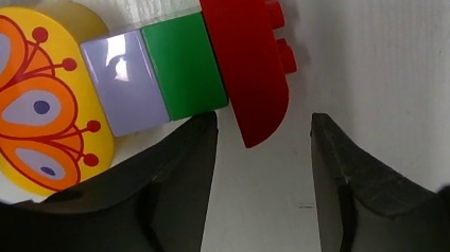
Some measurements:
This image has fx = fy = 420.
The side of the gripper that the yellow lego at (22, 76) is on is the left.
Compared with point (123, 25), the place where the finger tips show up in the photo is lower.
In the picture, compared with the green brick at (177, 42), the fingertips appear lower.
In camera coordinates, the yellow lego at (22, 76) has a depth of 13cm.
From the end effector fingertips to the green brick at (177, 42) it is 4cm.
